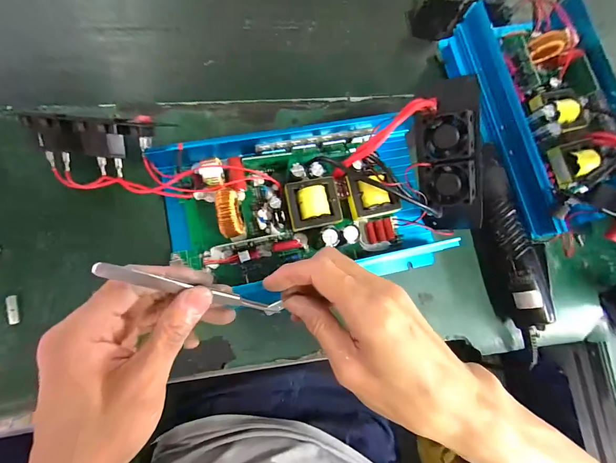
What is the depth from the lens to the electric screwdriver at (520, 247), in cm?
31.9
